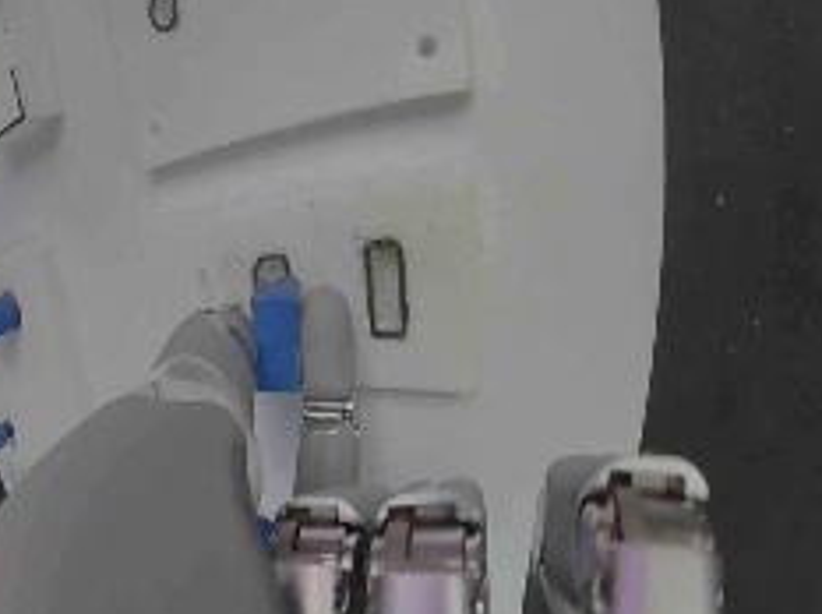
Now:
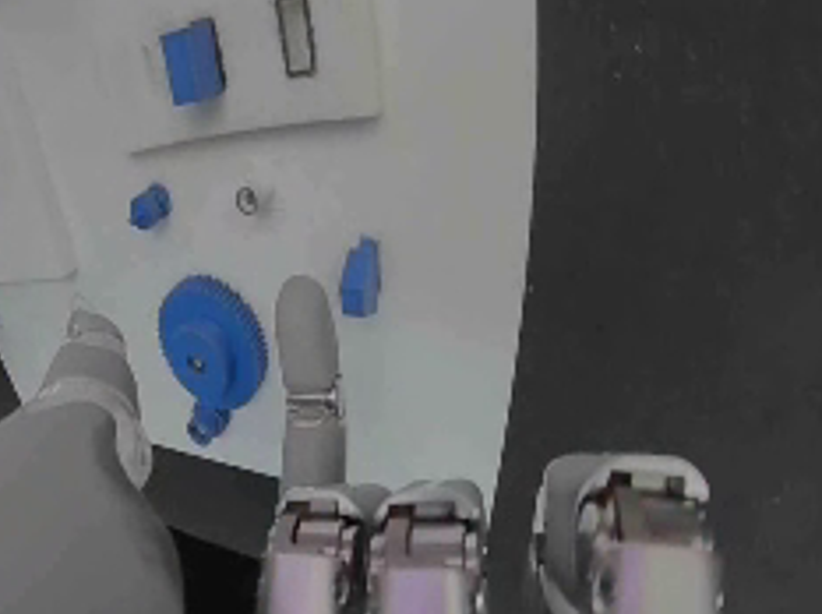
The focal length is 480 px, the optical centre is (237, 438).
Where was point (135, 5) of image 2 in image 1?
[195, 224]
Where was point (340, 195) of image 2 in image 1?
[418, 466]
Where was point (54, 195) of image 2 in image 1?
[91, 403]
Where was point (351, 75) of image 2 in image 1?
[447, 346]
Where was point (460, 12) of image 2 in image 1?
[574, 280]
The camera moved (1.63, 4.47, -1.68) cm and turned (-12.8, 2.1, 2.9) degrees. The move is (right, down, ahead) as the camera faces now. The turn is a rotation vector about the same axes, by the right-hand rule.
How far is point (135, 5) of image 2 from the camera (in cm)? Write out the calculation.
Match in image 1: (195, 224)
Lens distortion: too large to triangulate
Depth by eye ≈ 15.8 cm
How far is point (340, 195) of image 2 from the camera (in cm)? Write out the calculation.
Match in image 1: (418, 466)
Lens distortion: too large to triangulate
Depth by eye ≈ 17.6 cm
